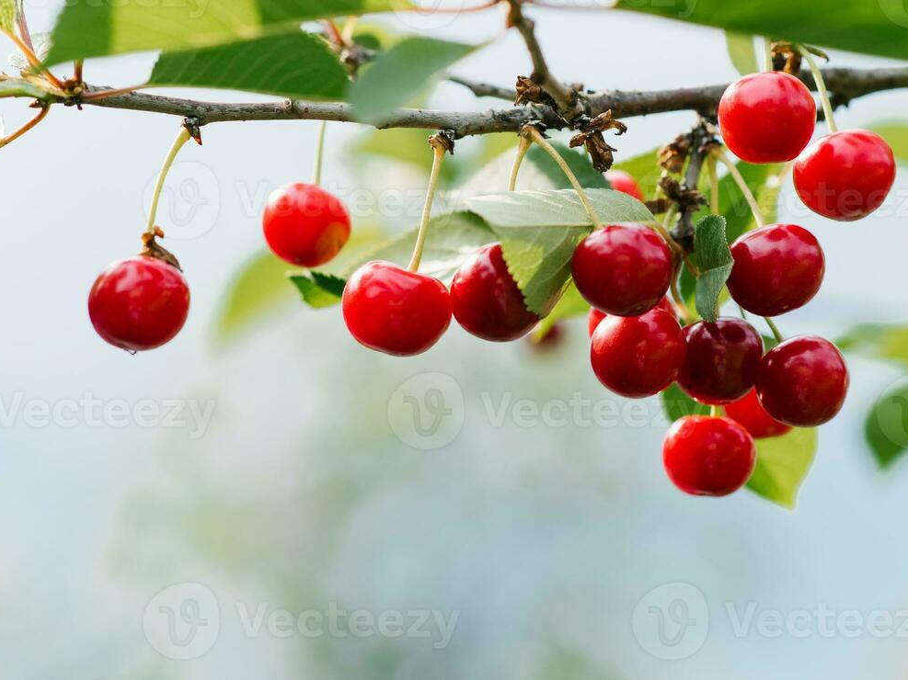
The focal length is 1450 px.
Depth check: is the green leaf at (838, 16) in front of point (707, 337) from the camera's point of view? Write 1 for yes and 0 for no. 1
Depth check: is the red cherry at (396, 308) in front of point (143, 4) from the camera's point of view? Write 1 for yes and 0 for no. 0
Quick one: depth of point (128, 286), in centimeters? 31.2
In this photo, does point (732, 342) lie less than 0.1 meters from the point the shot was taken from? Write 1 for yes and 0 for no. 0
